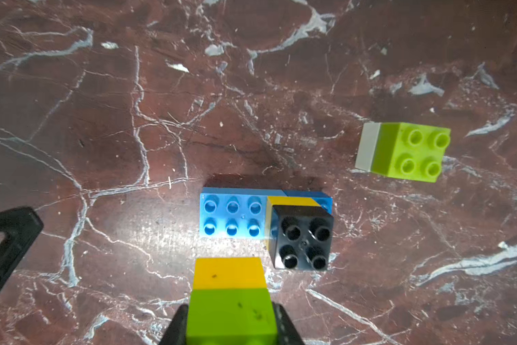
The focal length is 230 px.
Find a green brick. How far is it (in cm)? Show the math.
Position in the image: (231, 320)
Edges: (186, 340), (276, 340)
Size in the image = 276 - 186 = 90 px
Physical size ≈ 2.9 cm
Depth = focal length * physical size / size in the image = 230 * 2.9 / 90 = 7.4 cm
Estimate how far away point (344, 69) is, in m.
0.17
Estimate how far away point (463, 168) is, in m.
0.18
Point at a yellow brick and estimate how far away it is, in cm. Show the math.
Position in the image: (217, 272)
Edges: (194, 274), (263, 272)
Size in the image = sqrt((263 - 194)^2 + (274 - 272)^2) = 69 px
Physical size ≈ 3.0 cm
Depth = focal length * physical size / size in the image = 230 * 3.0 / 69 = 10.0 cm
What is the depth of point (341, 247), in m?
0.20
